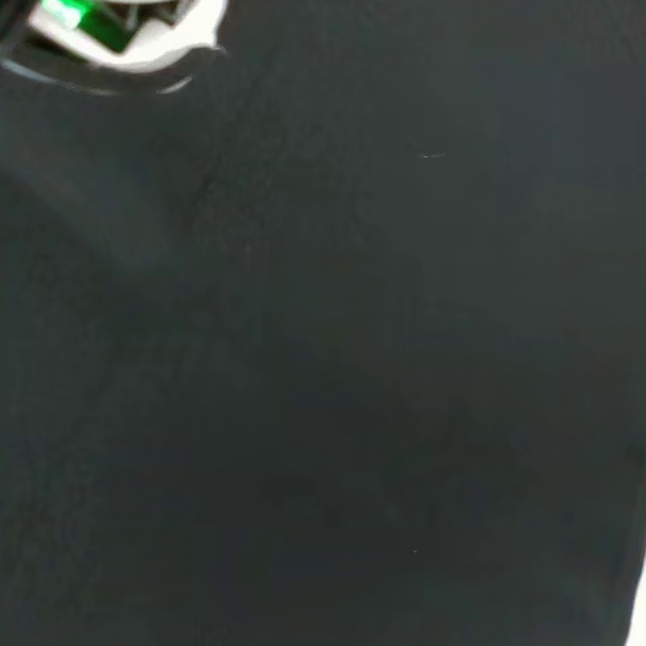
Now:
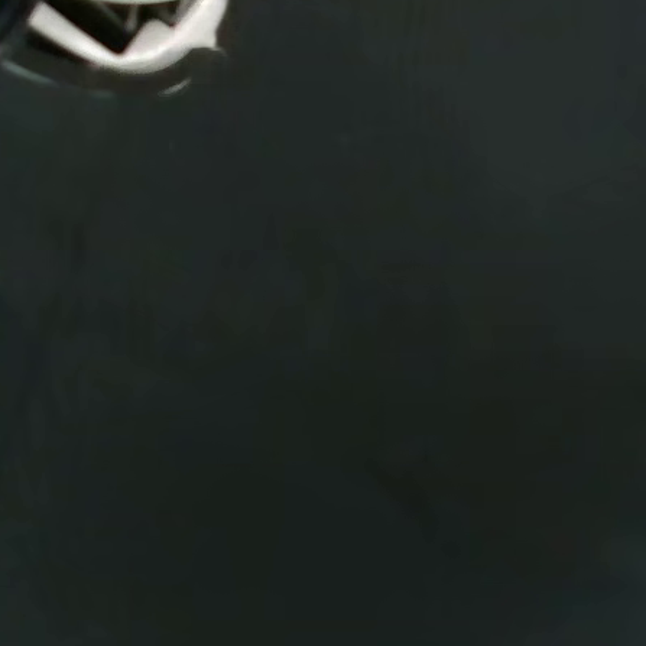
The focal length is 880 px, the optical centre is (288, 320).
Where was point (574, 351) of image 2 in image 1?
[576, 393]
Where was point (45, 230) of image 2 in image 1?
[158, 203]
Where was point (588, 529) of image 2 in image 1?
[558, 560]
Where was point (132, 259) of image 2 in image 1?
[226, 243]
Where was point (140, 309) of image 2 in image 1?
[225, 293]
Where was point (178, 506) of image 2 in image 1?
[226, 484]
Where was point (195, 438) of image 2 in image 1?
[251, 423]
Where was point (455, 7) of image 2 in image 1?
[539, 46]
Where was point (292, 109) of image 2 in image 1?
[385, 120]
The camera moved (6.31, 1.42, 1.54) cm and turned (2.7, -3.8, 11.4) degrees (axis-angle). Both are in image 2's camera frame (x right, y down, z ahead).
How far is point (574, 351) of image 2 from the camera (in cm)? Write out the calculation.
Same point in image 1: (576, 393)
Lens distortion: small
Without the rotation = (576, 393) rotated by (-2.7, 3.8, -11.4) degrees = (656, 371)
Disparity in x = 656 - 574 = 82 px
Pixels from centre = 656 - 288 = 368 px
Depth = (focal length · move right - pixels from centre · move ahead) / disparity = (880 · 6.31 - 368 · 1.54) / 82 = (5552.8 - 566.72) / 82 = 4986.08 / 82 = 60.8 cm
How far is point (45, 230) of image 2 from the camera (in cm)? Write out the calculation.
Same point in image 1: (158, 203)
Lens distortion: small
Without the rotation = (158, 203) rotated by (-2.7, 3.8, -11.4) degrees = (201, 267)
Disparity in x = 201 - 45 = 156 px
Pixels from centre = 201 - 288 = -87 px
Depth = (focal length · move right - pixels from centre · move ahead) / disparity = (880 · 6.31 - (-87) · 1.54) / 156 = (5552.8 - (-133.98)) / 156 = 5686.78 / 156 = 36.5 cm
